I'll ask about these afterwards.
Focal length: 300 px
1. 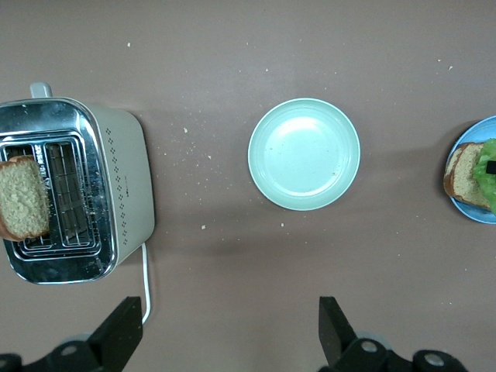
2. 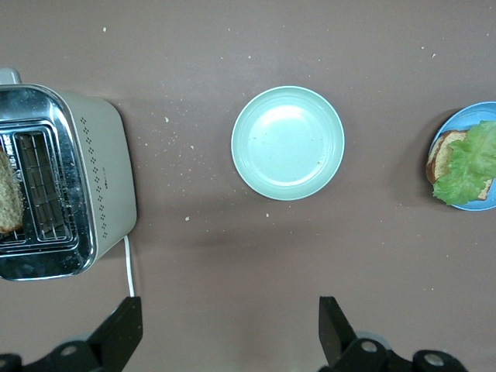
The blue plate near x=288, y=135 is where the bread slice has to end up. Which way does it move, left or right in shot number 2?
right
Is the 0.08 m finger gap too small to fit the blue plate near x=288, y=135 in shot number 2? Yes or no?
Yes
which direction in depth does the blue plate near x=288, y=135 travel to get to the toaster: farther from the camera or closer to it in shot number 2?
closer
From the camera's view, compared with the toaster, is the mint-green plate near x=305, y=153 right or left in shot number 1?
right
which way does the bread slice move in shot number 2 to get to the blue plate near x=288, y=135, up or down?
up
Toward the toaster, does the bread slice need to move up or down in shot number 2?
up
